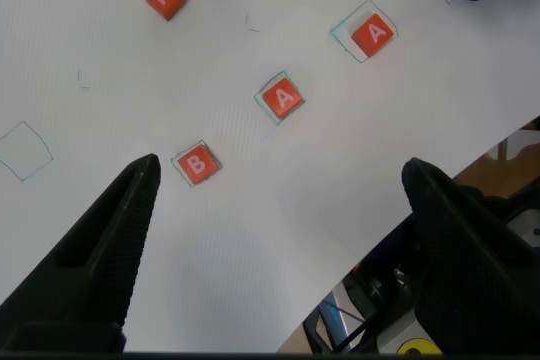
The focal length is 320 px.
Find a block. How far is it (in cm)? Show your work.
Pixel: (372, 35)
Edges: (362, 25), (383, 45)
Span in pixels = √((383 − 362)² + (45 − 25)²) = 29 px
Real span ≈ 3.0 cm
Distance from the camera = focal length × real span ÷ span in pixels = 320 × 3.0 ÷ 29 = 33.1 cm
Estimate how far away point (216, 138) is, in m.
0.34
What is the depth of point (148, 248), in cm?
33.8
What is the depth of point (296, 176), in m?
0.34
